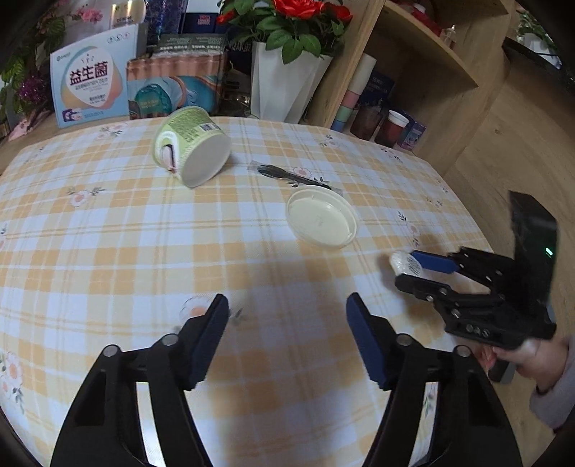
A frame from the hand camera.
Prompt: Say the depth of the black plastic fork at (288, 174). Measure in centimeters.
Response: 29.1 centimeters.

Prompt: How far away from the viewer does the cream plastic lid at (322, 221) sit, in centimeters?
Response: 25.8 centimeters.

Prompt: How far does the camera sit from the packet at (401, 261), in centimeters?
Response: 19.2 centimeters.

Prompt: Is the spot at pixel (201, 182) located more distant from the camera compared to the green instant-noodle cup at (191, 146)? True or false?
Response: True.

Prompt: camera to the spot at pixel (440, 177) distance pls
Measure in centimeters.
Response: 54.2 centimeters.

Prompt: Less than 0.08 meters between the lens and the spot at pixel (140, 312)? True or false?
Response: False.

